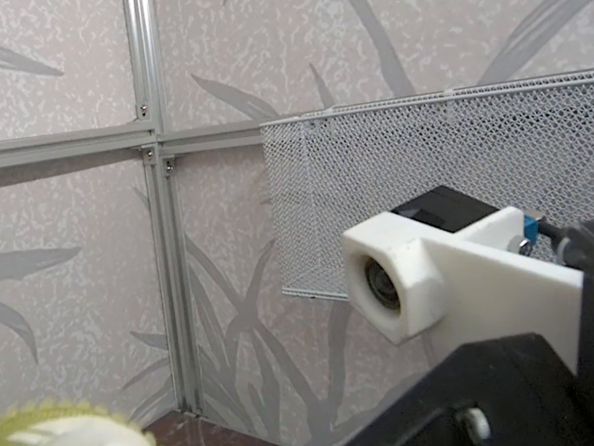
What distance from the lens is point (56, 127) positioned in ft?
2.365

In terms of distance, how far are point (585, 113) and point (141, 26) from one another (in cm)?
56.1

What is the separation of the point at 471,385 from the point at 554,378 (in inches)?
0.65

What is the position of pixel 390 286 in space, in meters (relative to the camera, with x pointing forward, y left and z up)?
(0.215, -0.028, -0.019)

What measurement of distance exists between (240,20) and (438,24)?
0.825 ft

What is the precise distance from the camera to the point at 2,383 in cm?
66.0

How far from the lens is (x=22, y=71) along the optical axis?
0.674 metres

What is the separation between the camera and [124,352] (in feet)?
2.712

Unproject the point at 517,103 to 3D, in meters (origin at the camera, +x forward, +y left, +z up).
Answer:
(0.591, -0.191, 0.105)

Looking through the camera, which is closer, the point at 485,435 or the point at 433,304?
the point at 485,435

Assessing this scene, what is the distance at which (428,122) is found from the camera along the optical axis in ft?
2.087

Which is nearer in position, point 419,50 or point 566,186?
point 566,186

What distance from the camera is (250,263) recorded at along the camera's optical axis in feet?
2.718

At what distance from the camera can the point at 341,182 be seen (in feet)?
2.309

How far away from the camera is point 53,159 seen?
718 millimetres

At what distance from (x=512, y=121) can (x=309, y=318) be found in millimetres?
338

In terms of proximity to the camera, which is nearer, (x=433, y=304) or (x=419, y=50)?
(x=433, y=304)

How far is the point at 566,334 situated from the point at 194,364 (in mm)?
794

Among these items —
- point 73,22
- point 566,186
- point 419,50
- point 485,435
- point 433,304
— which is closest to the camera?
point 485,435

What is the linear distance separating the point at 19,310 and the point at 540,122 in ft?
1.950

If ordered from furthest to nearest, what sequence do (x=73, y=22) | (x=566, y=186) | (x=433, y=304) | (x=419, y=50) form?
(x=73, y=22) > (x=419, y=50) > (x=566, y=186) > (x=433, y=304)

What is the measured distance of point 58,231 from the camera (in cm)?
72.9

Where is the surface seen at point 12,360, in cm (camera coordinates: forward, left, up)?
(67.2, 34.9, -16.0)
